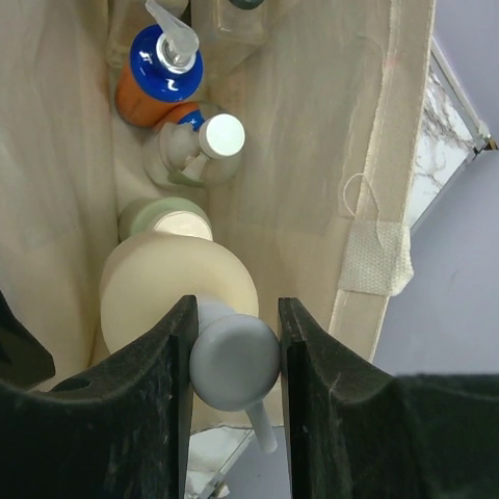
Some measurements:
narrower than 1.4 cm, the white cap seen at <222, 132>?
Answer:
No.
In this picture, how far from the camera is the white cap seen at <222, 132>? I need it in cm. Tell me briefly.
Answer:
The z-distance from the camera to the white cap seen at <222, 132> is 29.6 cm.
